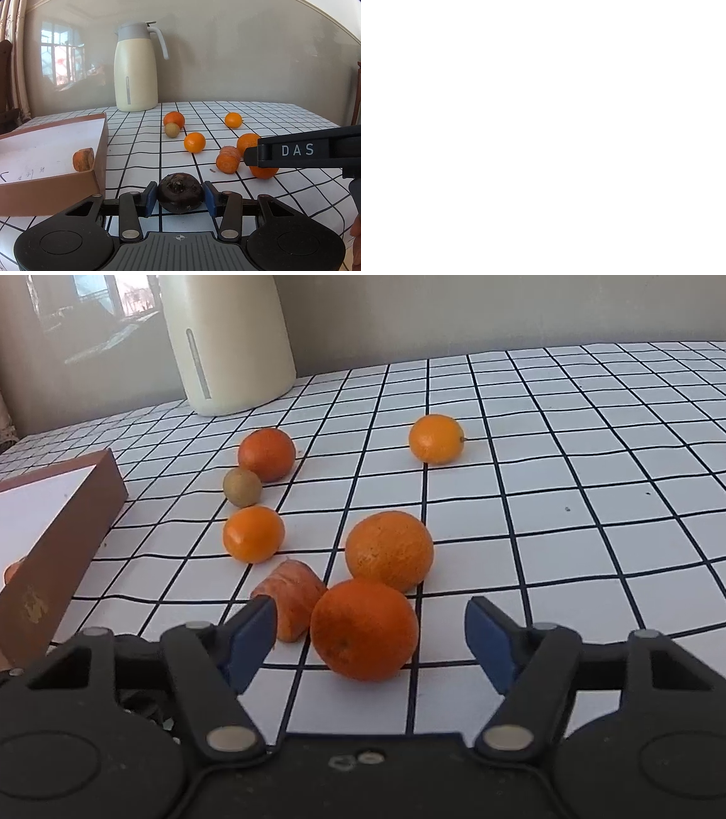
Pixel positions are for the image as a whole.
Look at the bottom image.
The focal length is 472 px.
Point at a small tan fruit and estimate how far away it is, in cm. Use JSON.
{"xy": [241, 486], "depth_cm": 29.8}
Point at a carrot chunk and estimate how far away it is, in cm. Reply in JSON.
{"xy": [289, 599], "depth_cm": 19.0}
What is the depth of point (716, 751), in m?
0.045
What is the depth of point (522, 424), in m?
0.348
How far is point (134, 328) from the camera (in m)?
0.596
